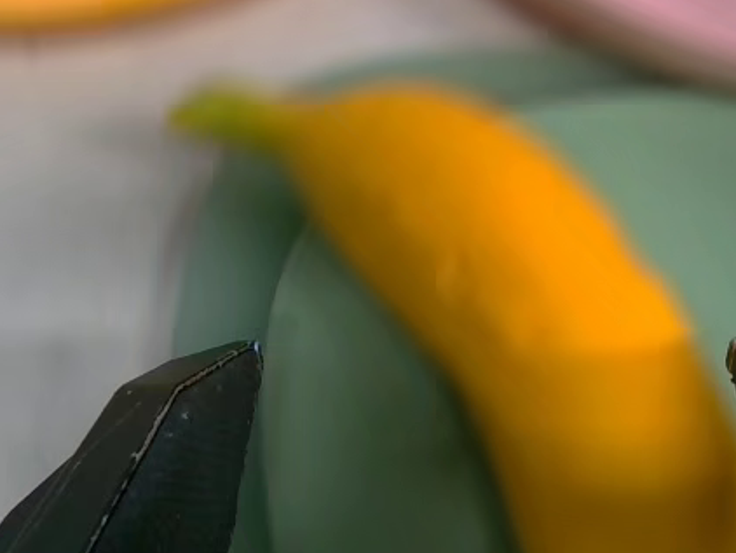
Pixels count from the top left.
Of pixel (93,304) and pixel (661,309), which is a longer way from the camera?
pixel (93,304)
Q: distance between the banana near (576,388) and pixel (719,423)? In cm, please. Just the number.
2.3
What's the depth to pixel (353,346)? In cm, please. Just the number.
13.4
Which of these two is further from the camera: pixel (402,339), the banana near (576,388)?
pixel (402,339)
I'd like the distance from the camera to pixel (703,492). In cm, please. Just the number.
9.4
